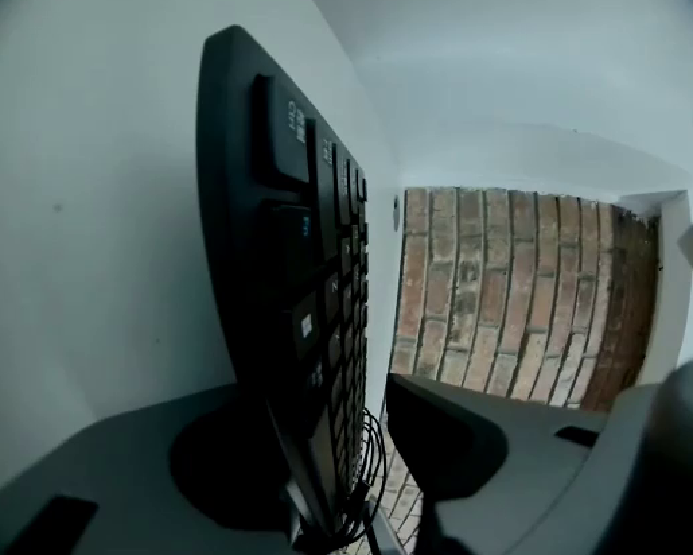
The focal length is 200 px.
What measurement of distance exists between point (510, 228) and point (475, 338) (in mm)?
237

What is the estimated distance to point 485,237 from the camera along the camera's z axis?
362 millimetres

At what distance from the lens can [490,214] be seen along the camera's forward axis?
0.354 m

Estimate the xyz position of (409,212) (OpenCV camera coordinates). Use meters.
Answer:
(0.137, -0.142, 0.419)

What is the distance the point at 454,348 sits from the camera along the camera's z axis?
393 millimetres

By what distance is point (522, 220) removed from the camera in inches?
12.93

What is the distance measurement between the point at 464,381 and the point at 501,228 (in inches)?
13.21

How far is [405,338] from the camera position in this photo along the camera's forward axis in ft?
1.420

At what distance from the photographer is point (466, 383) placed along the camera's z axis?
383 mm

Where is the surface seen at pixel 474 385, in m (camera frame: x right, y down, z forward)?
(0.285, 0.239, 0.376)

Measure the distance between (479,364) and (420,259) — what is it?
0.263 m

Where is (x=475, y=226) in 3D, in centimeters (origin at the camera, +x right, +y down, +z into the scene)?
(26.2, -10.3, 36.8)

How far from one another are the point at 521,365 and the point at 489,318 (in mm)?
135

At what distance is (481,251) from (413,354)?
264mm

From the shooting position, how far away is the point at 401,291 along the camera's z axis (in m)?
0.433

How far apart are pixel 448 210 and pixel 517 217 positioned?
14.4 centimetres

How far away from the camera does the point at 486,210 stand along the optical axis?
1.172ft

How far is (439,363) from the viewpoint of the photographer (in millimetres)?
406
